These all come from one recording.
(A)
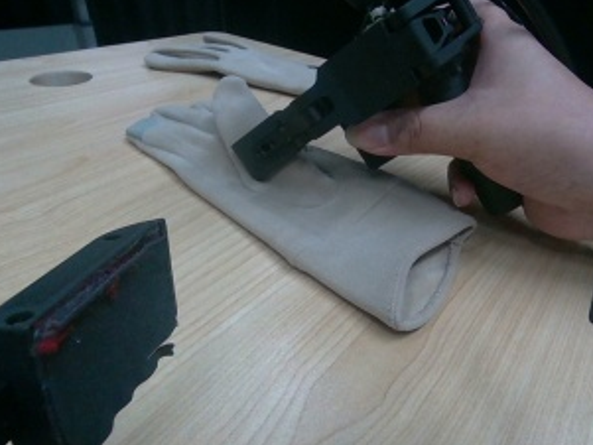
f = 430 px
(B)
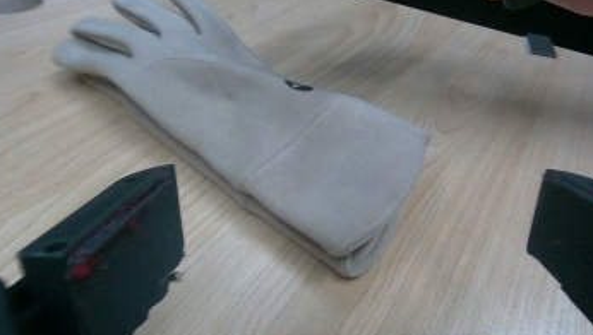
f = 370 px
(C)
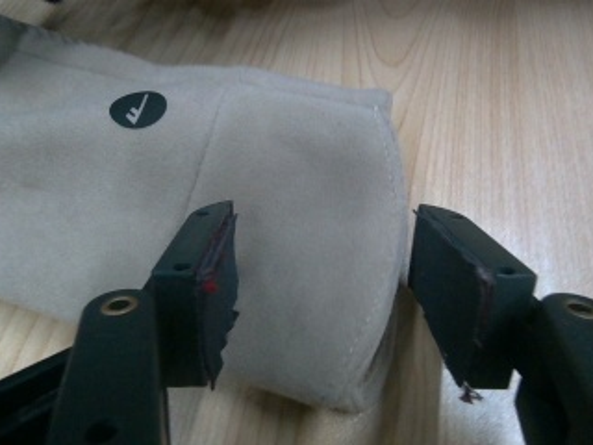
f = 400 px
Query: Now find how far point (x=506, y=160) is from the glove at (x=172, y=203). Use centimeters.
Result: 10.5
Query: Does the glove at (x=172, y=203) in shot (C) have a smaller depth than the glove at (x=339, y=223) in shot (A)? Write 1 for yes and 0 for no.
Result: 1
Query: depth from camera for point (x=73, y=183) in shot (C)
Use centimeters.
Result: 11.8
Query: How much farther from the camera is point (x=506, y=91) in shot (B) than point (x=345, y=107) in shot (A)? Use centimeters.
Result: 7.9
